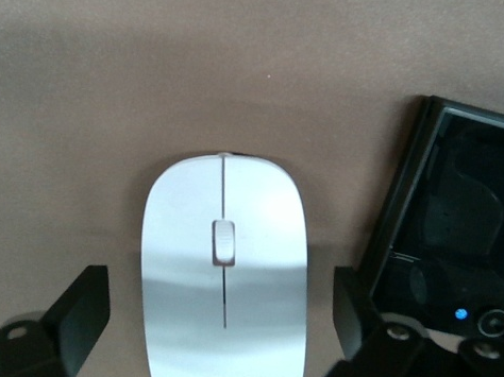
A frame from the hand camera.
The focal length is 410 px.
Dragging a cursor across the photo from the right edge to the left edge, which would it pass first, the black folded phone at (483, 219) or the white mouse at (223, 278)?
The black folded phone.
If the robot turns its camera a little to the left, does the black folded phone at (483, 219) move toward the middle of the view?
No.
